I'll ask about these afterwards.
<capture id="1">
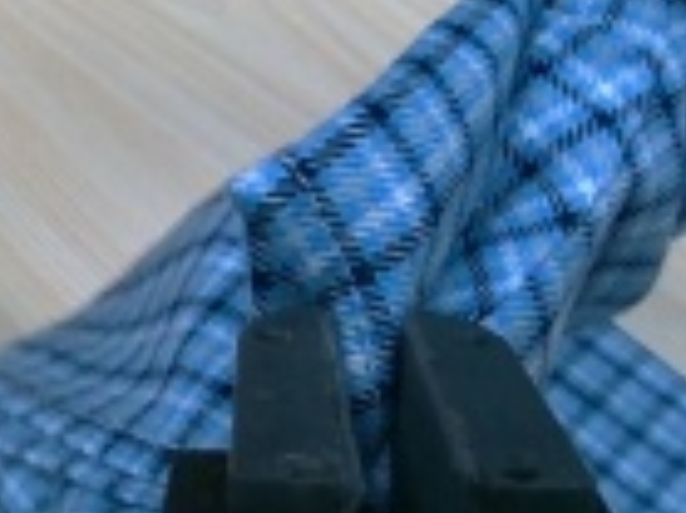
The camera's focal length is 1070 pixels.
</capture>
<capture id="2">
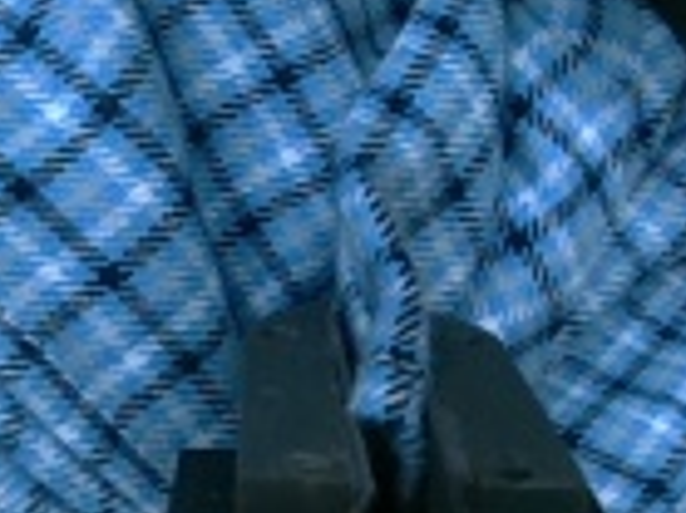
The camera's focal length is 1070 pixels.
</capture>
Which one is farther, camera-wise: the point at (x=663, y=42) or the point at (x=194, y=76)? The point at (x=663, y=42).
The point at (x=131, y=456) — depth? 0.090 meters.
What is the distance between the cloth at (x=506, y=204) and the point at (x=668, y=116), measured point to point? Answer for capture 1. 0.028 meters.
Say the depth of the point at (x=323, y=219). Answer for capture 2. 0.108 meters.
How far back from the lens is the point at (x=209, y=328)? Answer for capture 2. 0.096 meters.
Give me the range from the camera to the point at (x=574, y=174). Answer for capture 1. 0.132 meters.
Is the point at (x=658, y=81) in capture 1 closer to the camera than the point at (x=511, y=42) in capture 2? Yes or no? No.
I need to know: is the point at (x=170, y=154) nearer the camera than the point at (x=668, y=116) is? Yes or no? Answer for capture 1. No.
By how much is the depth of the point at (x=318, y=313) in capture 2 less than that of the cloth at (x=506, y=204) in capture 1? 0.034 meters.
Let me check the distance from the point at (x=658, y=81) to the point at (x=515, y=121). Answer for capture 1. 0.022 meters.
